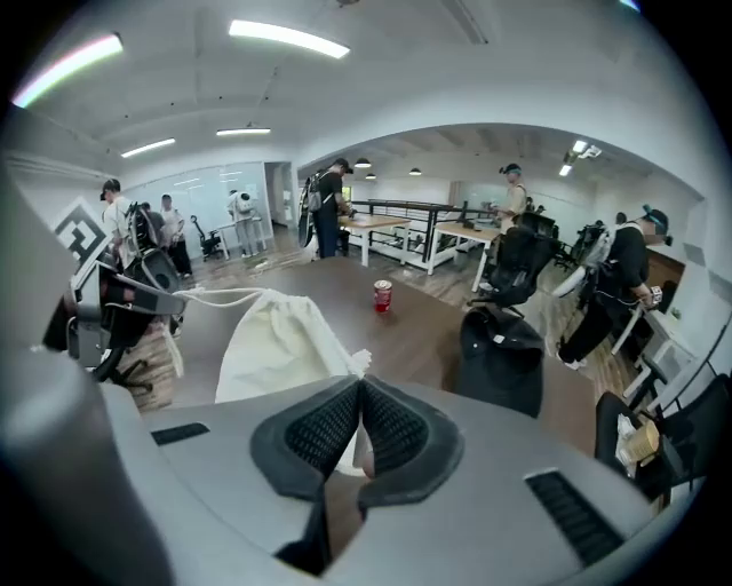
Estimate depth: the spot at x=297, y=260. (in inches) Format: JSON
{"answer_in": 118.7}
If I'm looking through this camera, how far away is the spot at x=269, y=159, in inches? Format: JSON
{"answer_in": 150.0}
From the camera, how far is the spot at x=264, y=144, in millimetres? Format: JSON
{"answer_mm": 3482}
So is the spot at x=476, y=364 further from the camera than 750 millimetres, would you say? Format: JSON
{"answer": false}
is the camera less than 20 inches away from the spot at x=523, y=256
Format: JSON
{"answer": false}
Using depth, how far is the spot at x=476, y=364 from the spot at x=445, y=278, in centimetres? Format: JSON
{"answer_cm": 231.7}
